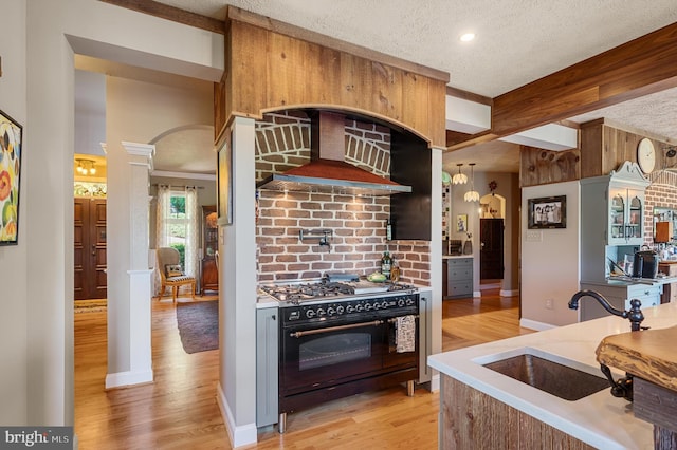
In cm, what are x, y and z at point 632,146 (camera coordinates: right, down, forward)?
(370, -99, 427)

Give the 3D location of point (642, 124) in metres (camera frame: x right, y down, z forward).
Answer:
(3.68, -1.22, 4.10)

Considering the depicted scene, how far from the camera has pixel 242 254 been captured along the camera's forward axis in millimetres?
2156

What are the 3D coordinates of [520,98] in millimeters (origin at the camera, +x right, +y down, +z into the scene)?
(1698, -1177, 3150)

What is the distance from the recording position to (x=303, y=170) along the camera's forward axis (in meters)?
2.43

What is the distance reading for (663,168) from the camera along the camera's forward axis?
4.69 meters

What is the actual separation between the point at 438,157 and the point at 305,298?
5.47 ft

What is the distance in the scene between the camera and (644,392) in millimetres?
594

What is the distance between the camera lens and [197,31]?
7.09ft

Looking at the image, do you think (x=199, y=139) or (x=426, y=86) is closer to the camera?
(x=426, y=86)

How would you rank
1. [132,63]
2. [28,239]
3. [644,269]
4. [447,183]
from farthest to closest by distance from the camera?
[447,183], [644,269], [132,63], [28,239]

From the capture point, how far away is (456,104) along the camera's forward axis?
3227 mm

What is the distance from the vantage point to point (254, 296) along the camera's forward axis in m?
2.19

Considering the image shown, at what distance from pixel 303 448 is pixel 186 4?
2.81 meters

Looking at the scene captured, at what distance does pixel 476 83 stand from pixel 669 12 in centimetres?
128

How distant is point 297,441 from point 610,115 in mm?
4576

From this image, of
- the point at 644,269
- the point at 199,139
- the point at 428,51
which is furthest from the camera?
the point at 199,139

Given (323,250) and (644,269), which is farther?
(644,269)

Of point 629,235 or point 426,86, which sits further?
point 629,235

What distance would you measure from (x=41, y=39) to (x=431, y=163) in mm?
2644

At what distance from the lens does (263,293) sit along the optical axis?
2.46 metres

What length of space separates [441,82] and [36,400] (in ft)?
11.2

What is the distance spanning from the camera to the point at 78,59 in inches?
102
